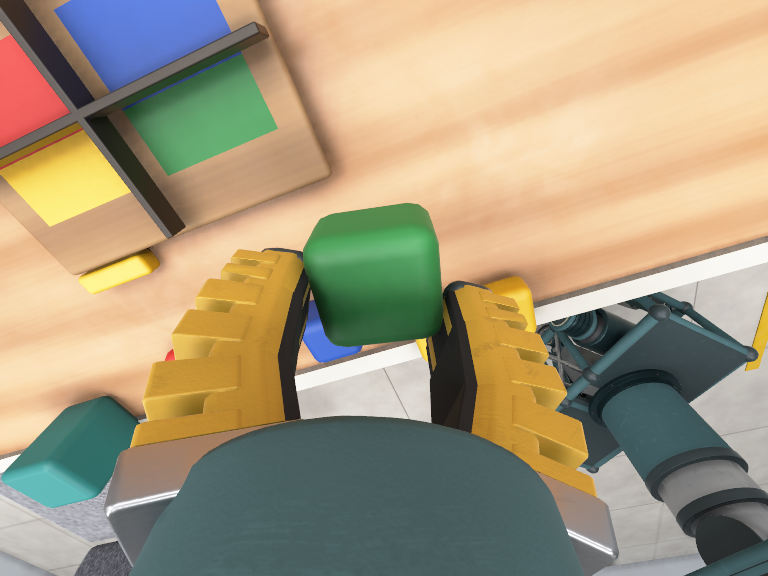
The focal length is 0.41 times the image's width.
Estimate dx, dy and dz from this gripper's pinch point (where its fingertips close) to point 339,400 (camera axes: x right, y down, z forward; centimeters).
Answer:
(-19.7, 49.7, 137.8)

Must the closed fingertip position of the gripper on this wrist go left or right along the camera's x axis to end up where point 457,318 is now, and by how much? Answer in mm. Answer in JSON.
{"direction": "right", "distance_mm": 27}

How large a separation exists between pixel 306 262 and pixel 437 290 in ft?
0.14

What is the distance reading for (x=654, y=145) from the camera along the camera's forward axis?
0.742 ft

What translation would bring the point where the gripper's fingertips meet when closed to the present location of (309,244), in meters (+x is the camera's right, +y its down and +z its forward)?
(-0.019, -0.024, -0.016)

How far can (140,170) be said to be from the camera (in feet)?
0.67

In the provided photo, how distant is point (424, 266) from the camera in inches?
3.96

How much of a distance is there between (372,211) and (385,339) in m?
0.04

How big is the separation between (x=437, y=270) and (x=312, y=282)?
0.131 feet

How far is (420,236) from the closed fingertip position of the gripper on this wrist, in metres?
0.04

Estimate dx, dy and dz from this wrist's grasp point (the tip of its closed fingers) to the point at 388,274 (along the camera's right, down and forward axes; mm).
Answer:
(5, -15, -16)

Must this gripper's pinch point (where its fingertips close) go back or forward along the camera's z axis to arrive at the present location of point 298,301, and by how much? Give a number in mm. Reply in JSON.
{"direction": "back", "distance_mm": 24}

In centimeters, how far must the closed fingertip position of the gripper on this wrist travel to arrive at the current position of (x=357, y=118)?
15.6

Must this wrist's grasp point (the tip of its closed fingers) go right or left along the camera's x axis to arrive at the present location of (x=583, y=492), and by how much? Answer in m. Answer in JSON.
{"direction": "right", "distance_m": 0.039}

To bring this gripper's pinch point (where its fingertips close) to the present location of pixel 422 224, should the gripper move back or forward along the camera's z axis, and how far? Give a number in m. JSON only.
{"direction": "back", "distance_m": 0.017}

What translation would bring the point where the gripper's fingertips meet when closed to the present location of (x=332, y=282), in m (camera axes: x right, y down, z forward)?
(-0.012, -0.013, -0.015)

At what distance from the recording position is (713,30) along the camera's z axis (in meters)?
0.19

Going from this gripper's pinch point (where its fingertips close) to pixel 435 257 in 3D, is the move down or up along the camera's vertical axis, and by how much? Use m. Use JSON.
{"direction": "up", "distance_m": 0.020}

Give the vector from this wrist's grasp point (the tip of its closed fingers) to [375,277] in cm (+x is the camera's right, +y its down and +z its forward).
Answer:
(0.1, -1.4, -1.6)

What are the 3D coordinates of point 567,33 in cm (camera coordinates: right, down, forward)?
(10.7, -14.8, 19.3)
